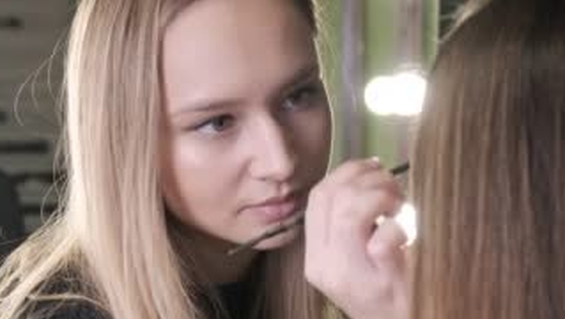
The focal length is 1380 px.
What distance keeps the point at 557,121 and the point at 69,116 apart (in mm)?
512

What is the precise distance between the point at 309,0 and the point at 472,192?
454 mm

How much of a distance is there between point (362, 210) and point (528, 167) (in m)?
0.18

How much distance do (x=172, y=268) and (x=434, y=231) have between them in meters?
0.35

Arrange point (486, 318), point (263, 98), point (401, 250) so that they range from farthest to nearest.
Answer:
point (263, 98) > point (401, 250) > point (486, 318)

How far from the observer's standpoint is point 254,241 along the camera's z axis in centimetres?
103

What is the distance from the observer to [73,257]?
1051mm

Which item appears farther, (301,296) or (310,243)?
(301,296)

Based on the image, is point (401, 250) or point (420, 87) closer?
point (401, 250)

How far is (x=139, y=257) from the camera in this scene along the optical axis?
1025 mm

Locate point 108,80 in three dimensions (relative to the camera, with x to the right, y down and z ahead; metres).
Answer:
(-0.13, -0.06, 1.03)

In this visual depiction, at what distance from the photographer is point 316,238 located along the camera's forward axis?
2.86ft

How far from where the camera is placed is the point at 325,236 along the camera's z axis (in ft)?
2.84

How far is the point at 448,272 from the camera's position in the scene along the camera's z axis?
0.72 m

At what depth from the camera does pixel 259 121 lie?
1012mm

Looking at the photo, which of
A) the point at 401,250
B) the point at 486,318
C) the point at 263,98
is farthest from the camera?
the point at 263,98

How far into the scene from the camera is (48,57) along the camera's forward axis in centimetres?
165

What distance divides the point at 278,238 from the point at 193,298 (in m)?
0.09

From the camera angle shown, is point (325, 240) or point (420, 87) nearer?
point (325, 240)

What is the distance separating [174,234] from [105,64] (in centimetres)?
15

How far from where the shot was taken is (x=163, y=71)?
102 centimetres

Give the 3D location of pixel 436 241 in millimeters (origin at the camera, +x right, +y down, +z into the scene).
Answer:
(81, 43, 724)

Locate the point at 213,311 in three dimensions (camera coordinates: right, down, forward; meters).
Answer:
(-0.06, 0.12, 1.10)
